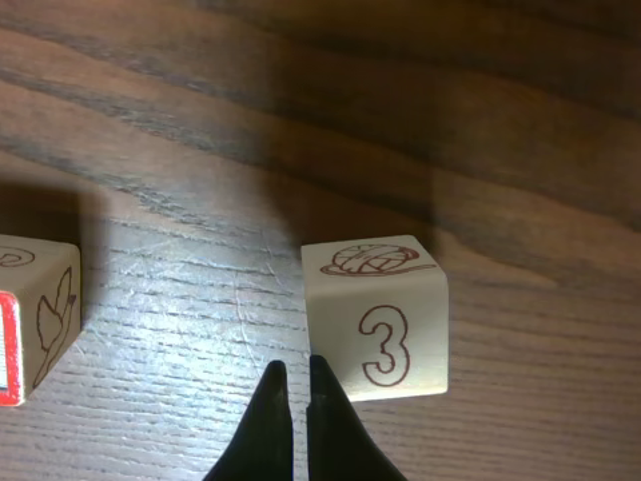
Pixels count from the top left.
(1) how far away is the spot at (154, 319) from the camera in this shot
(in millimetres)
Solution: Around 122 mm.
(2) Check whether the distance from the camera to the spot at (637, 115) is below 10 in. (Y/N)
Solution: Y.
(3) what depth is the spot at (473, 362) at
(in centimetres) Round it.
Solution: Around 14 cm.
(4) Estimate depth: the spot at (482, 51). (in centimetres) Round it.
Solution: Around 11 cm.
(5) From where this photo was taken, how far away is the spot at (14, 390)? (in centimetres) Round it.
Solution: Around 9 cm.
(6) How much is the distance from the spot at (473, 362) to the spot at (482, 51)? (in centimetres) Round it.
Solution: Around 9 cm.
